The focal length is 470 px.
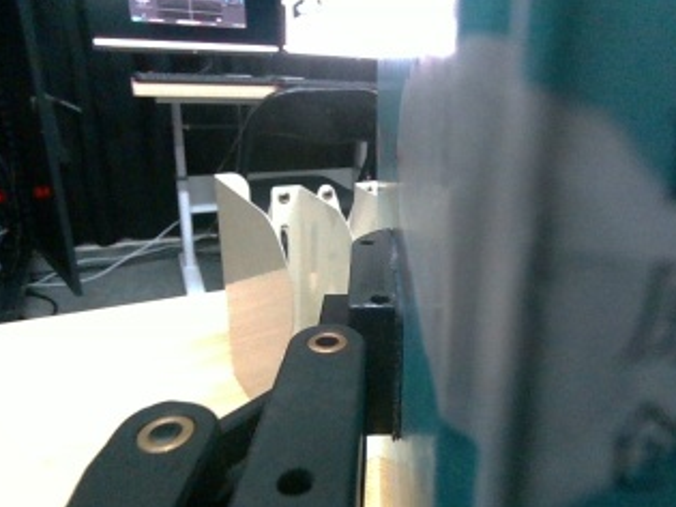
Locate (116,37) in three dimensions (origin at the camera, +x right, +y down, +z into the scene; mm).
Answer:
(-739, -725, 1614)

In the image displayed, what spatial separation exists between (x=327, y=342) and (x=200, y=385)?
1.100ft

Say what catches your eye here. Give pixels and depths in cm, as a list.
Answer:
- rack (282, 263): 24.7 cm
- book (604, 263): 4.0 cm

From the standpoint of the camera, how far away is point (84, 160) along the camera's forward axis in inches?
75.47

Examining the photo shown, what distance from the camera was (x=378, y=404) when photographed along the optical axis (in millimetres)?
94

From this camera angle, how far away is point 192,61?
1.719 metres

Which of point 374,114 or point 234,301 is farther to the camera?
point 374,114

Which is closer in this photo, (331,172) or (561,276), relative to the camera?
(561,276)

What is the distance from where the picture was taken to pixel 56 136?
1357 millimetres

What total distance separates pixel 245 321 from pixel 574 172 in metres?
0.313

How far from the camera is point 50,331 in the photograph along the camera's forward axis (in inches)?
17.88

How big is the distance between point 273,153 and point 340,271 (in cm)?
145.9

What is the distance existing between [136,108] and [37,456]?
1.857 m

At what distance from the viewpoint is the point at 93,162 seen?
1932 millimetres

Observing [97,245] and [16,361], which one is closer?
[16,361]

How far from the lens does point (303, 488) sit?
0.057 metres

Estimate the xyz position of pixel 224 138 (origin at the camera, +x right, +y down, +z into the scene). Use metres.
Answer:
(-0.487, -0.497, 2.056)

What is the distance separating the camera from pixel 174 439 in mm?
66
